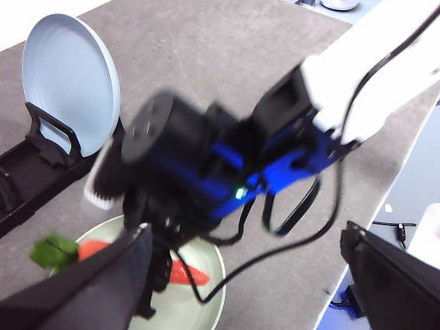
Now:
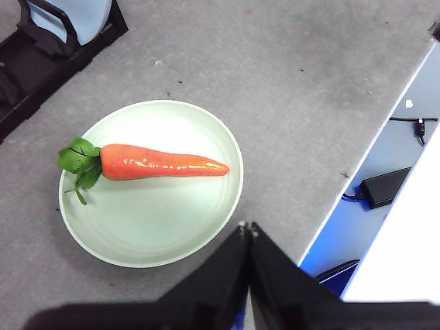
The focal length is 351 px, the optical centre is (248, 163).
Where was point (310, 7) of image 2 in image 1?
hidden
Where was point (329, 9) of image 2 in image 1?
hidden
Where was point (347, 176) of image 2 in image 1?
[328, 292]
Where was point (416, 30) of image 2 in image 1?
[385, 154]
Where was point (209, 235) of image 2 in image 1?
out of view
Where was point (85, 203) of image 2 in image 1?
hidden
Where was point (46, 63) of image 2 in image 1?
[47, 171]
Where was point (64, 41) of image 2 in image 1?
[68, 153]
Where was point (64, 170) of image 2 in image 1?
hidden
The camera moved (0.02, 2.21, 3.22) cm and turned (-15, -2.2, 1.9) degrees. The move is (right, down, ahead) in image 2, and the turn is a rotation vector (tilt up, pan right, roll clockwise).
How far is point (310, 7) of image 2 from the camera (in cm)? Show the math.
Match in image 1: hidden, so can't triangulate
Depth by eye: about 52.6 cm
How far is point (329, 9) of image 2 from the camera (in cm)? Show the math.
Match in image 1: hidden, so can't triangulate
Depth by eye: about 52.3 cm
